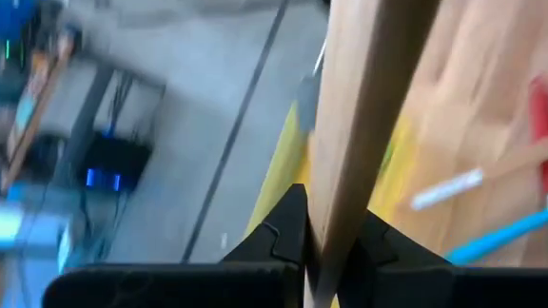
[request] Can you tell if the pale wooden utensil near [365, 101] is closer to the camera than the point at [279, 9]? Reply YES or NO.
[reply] YES
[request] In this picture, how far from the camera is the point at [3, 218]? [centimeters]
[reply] It's 349.7 centimeters away.
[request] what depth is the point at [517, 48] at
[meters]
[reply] 0.354 meters from the camera.
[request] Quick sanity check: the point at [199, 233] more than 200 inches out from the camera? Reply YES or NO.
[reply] NO
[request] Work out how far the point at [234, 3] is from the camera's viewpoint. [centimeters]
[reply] Close to 272.4 centimeters.
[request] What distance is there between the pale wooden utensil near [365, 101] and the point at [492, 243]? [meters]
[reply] Roughly 0.349 meters.
